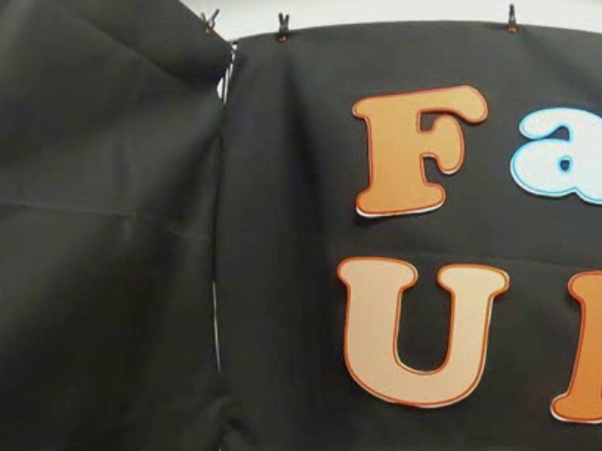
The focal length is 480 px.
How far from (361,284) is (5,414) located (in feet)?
2.248

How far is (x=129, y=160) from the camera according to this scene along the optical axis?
821 mm

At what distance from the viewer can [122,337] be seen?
2.442ft

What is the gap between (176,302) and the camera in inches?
35.17

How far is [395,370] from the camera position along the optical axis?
2.791ft

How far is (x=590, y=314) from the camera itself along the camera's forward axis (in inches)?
28.47

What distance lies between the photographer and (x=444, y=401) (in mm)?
796

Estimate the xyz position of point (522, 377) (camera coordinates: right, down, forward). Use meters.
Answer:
(0.402, 0.301, 0.745)

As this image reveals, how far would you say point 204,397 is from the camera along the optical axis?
91.8 centimetres

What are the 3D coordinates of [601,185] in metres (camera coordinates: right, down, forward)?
(0.565, -0.122, 0.787)

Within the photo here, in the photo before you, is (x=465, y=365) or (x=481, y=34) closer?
(x=465, y=365)

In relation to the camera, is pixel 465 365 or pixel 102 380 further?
pixel 465 365

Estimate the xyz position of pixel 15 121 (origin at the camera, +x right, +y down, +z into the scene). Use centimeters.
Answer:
(-41.3, -19.9, 58.7)

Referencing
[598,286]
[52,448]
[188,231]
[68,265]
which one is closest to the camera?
[52,448]

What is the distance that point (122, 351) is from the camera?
73.8cm

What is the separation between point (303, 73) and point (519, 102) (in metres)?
0.496

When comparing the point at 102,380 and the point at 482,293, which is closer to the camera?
the point at 102,380

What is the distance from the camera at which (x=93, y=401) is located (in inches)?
25.71

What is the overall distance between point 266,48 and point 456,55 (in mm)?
460

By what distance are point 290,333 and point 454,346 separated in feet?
1.112

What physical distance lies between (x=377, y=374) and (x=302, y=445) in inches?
9.96

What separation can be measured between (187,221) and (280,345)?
13.84 inches

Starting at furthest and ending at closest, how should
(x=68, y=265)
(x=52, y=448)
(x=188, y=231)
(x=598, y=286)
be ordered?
(x=188, y=231) → (x=598, y=286) → (x=68, y=265) → (x=52, y=448)
